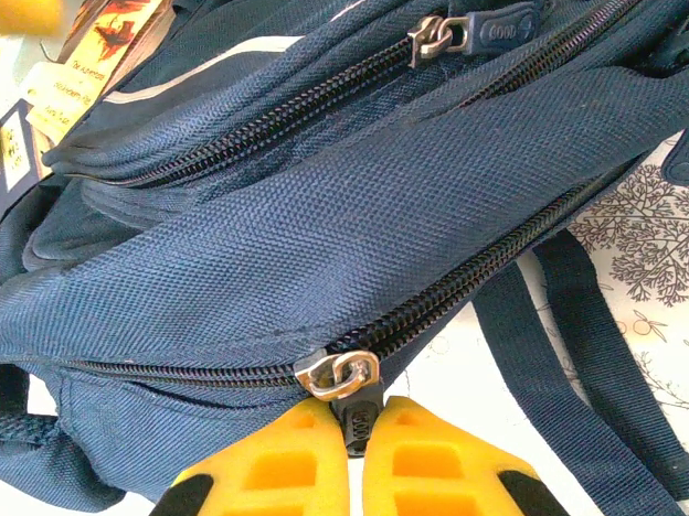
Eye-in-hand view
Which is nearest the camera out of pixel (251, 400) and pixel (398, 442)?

Pixel (398, 442)

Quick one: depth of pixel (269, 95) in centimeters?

8.8 centimetres

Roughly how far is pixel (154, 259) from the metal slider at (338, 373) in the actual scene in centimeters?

4.0 centimetres

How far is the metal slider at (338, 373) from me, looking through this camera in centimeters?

8.0 centimetres

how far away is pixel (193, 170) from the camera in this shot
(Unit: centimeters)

9.3 centimetres

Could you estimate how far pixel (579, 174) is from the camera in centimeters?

8.6 centimetres

